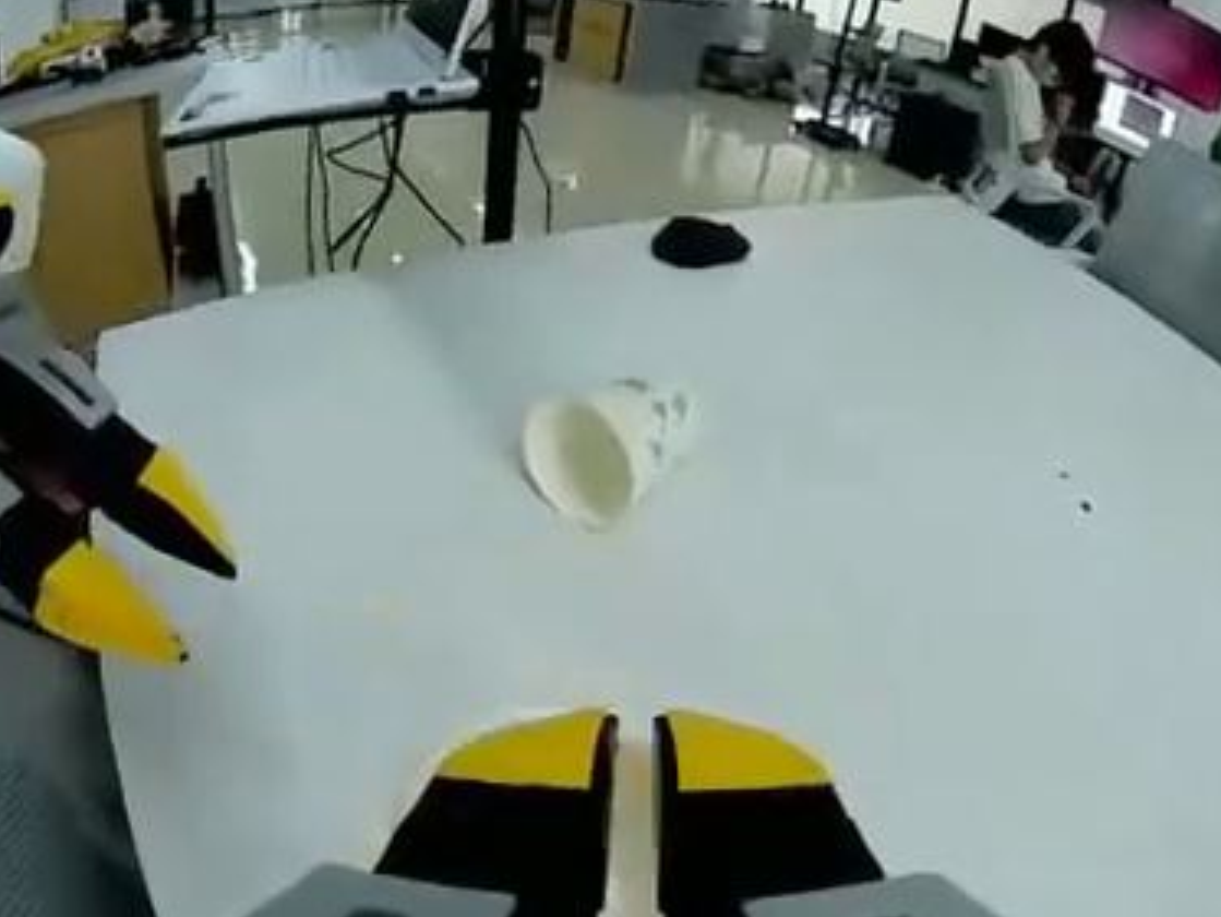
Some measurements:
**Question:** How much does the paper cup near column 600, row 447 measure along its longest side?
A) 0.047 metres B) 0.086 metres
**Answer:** B)

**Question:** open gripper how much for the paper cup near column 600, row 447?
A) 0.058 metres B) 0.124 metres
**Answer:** A)

